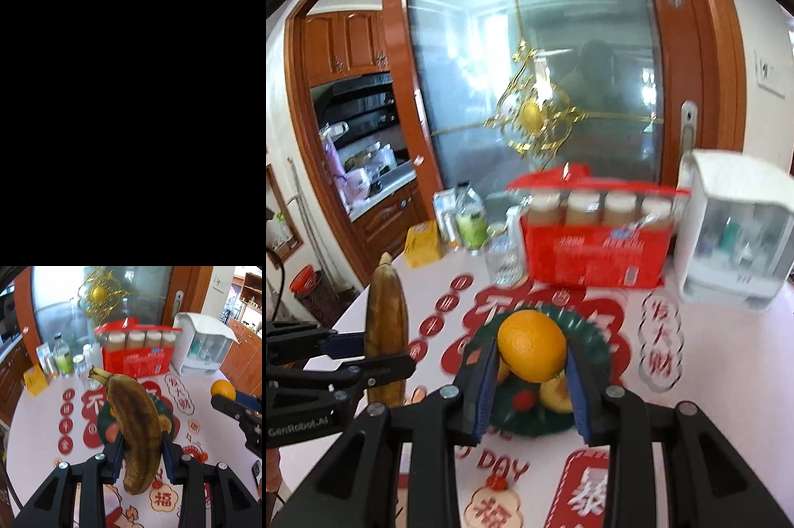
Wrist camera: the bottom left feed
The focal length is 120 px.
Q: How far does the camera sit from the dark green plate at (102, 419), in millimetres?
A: Close to 371 mm.
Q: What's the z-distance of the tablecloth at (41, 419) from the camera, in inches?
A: Close to 14.8 in.
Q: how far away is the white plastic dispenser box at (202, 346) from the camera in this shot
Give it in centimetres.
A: 43.8 cm or so.
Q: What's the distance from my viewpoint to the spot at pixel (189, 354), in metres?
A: 0.460 m, roughly.
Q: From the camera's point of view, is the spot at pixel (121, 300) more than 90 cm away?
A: no
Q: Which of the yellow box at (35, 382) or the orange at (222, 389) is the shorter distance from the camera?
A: Should be the orange.
